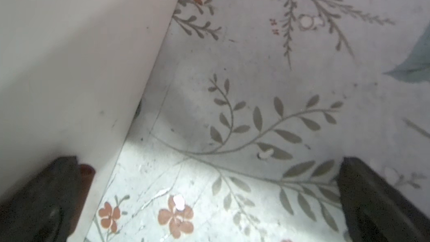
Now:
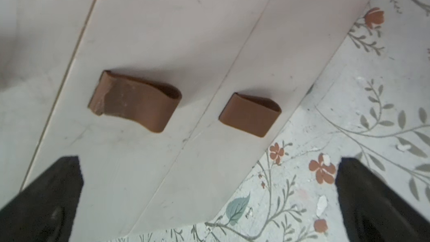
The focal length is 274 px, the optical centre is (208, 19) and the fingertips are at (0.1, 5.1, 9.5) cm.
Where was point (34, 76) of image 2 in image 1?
out of view
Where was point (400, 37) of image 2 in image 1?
[237, 10]
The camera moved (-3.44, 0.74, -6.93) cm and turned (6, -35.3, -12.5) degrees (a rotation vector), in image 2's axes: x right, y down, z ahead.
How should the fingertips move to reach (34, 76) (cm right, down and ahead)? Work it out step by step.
Same point in image 1: out of view, so can't triangulate
Depth by eye ≈ 10.6 cm
Right of the camera = (x - centre x) × depth / focal length = (34 - 208) × 10.6 / 274 = -6.7 cm
Down from the camera = (y - centre y) × depth / focal length = (76 - 19) × 10.6 / 274 = 2.2 cm
Offset = (right, down, depth) - fingertips = (-6.7, 2.2, 10.6) - (0.1, 5.1, 9.5) = (-6.8, -2.9, 1.1) cm
Is that point where the fingertips would close? no
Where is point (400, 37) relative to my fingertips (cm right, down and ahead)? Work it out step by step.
Same point in image 1: (237, 10)
Lens distortion: small
Without the rotation = (237, 10) rotated by (-6, 35.3, 12.5) degrees = (446, 73)
Parallax in x = 446 - 400 = 46 px
Pixels from centre = 446 - 208 = 238 px
Depth = (focal length × move right - pixels from centre × move ahead) / parallax = (274 × (-3.44) - 238 × (-6.93)) / 46 = (-942.56 - (-1649.34)) / 46 = 706.78 / 46 = 15.4 cm
Right of the camera = (x - centre x) × depth / focal length = (400 - 208) × 15.4 / 274 = 10.8 cm
Down from the camera = (y - centre y) × depth / focal length = (37 - 19) × 15.4 / 274 = 1.0 cm
Offset = (right, down, depth) - fingertips = (10.8, 1.0, 15.4) - (0.1, 5.1, 9.5) = (10.7, -4.1, 5.9) cm
Is that point where the fingertips would close? no
